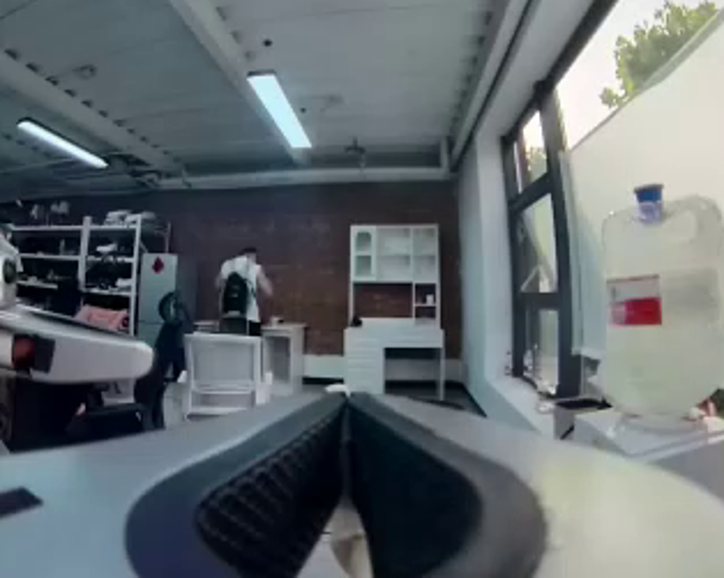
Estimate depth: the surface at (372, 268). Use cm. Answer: Approx. 404cm
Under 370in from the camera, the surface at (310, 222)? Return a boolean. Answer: True
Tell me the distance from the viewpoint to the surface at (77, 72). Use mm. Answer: Approx. 2128mm
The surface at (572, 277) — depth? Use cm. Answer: Approx. 203cm
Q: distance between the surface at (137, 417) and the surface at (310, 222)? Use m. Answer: Approx. 3.19m
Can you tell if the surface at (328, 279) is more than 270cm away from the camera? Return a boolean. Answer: True
